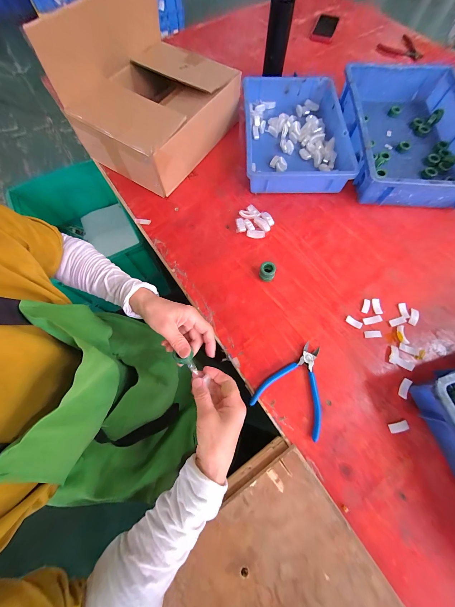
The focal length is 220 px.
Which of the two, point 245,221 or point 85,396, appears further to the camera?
point 245,221

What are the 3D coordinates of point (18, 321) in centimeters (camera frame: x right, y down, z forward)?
(-23.3, 2.0, 24.2)

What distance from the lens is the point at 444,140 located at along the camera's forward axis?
0.58m

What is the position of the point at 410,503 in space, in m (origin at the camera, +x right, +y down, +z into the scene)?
(0.272, 0.297, 0.324)

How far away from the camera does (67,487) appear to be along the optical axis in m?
0.36

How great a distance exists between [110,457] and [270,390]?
30.3 cm

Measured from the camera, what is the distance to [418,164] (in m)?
0.57

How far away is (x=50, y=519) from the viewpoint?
535mm

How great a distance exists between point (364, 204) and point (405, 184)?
0.261 feet

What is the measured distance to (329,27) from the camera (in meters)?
0.85

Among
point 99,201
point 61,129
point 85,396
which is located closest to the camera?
point 85,396

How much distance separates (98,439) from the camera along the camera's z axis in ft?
1.23

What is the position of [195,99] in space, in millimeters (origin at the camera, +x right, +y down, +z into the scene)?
(-74, -472, 506)

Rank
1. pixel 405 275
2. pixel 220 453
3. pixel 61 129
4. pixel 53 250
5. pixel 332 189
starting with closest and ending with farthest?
pixel 220 453, pixel 53 250, pixel 405 275, pixel 332 189, pixel 61 129

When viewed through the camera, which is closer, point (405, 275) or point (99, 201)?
point (405, 275)

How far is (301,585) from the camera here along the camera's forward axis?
0.28 metres

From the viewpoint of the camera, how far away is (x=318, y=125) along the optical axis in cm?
58.0

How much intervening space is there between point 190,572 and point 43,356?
0.34 meters

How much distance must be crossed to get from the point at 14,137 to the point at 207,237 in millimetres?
2227

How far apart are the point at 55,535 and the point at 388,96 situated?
1468mm

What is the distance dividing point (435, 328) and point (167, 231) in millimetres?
573

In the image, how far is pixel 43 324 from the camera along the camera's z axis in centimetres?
25.5

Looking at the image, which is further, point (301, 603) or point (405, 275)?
point (405, 275)
